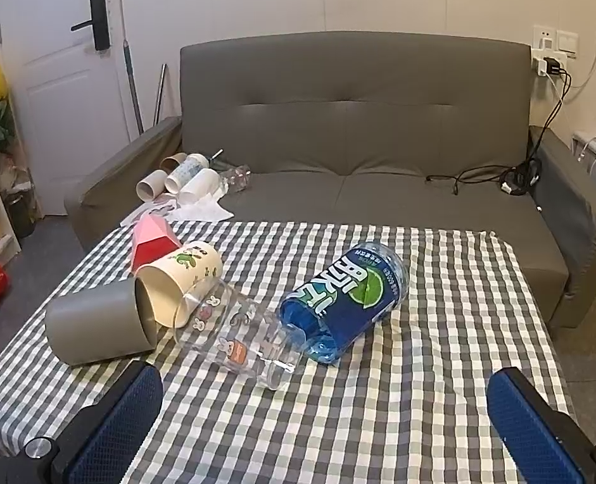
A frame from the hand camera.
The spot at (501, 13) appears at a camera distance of 97.4 cm.
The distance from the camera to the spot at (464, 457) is 23.4 cm.
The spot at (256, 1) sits 114.6 cm from the camera.
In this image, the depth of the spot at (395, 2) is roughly 105.2 cm.
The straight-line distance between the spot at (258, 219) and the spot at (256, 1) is 77.6 cm.
